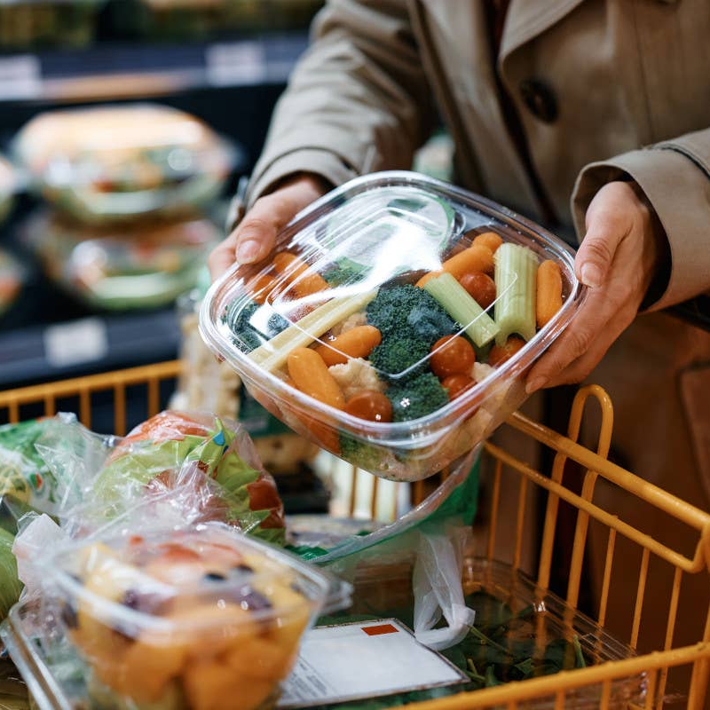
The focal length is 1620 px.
Question: Does the celery stick at pixel <309, 329> have a width larger than 30 millimeters?
Answer: No

Question: Would you mind estimating how wide the packaged salad container at pixel <395, 321> is? Answer in millimeters. No need to be exact. Digits only.
Answer: 184

Question: real length of the celery stick at pixel <309, 329>? Answer in millimeters. No need to be exact. Digits only.
Answer: 86

Question: Checking: how far is the packaged salad container at pixel <395, 321> from my camera right now? Answer in millimeters. No need to be exact. Digits only.
Answer: 966

